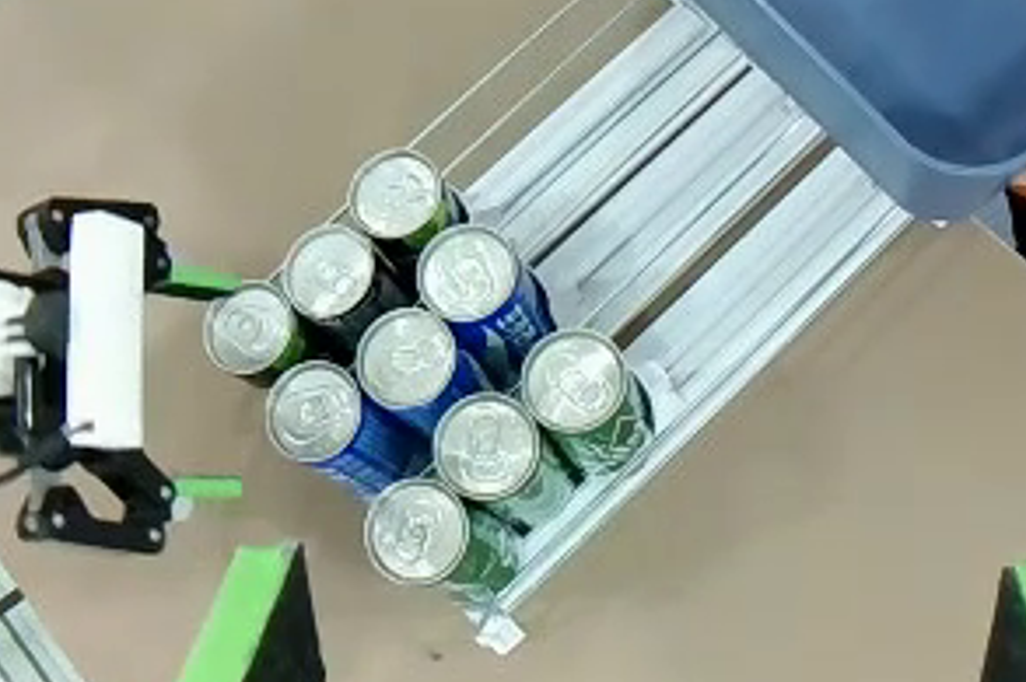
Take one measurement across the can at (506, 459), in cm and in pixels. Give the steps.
True size ≈ 4.9 cm
Edges: (459, 493), (542, 434)
Apparent size = sqrt((542 - 459)^2 + (493 - 434)^2) = 102 px
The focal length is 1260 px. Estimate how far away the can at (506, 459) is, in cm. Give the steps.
Depth = focal length * true size / apparent size = 1260 * 4.9 / 102 = 60.5 cm
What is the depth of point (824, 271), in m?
0.743
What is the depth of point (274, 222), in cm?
81.0
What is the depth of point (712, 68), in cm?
79.9
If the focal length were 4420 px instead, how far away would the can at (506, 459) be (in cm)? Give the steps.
Depth = focal length * true size / apparent size = 4420 * 4.9 / 102 = 212.3 cm
